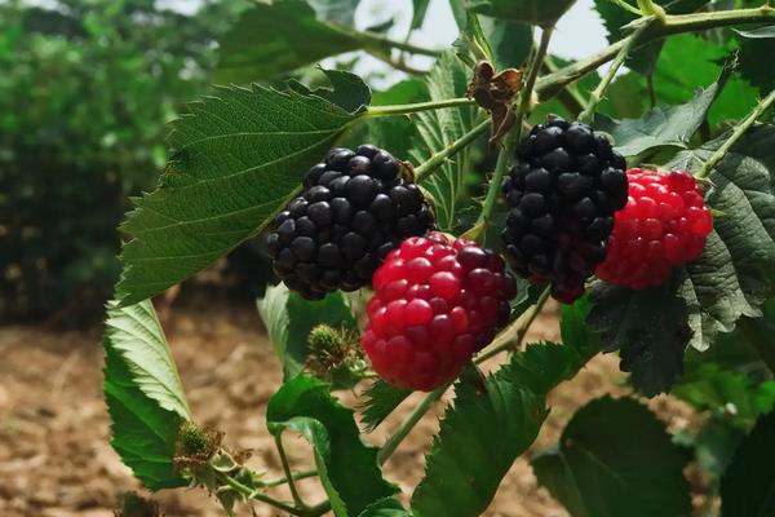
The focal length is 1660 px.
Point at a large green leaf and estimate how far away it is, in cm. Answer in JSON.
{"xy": [224, 181], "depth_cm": 27.9}
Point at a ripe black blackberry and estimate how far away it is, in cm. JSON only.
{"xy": [562, 204], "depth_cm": 25.0}
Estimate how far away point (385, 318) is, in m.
0.25
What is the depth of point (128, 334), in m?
0.34
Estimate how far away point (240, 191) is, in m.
0.28
